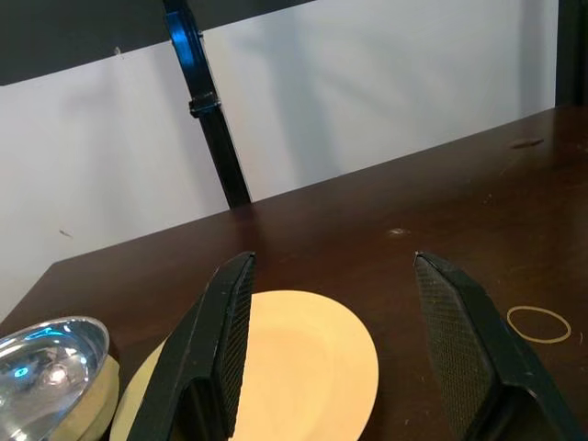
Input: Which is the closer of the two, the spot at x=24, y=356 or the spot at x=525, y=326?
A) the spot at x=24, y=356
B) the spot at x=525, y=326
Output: B) the spot at x=525, y=326
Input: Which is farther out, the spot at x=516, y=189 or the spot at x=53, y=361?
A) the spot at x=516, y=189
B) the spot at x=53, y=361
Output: A) the spot at x=516, y=189
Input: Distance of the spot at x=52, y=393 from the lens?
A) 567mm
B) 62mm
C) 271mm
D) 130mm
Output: C) 271mm
